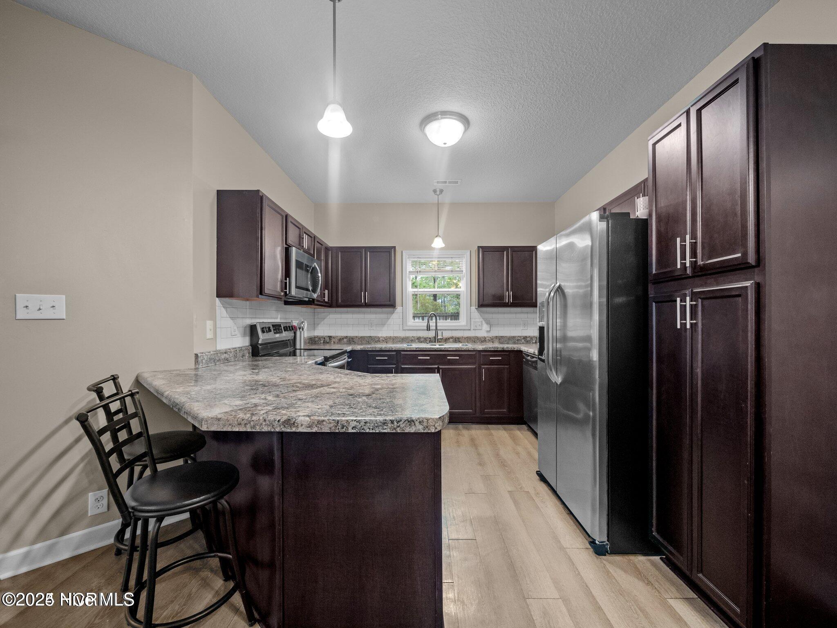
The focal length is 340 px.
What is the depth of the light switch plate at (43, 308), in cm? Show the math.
Edges: (15, 306), (65, 306)
Physical size ≈ 24.9 cm
Size in the image = 65 - 15 = 50 px
Distance = focal length · physical size / size in the image = 340 · 24.9 / 50 = 169.3 cm
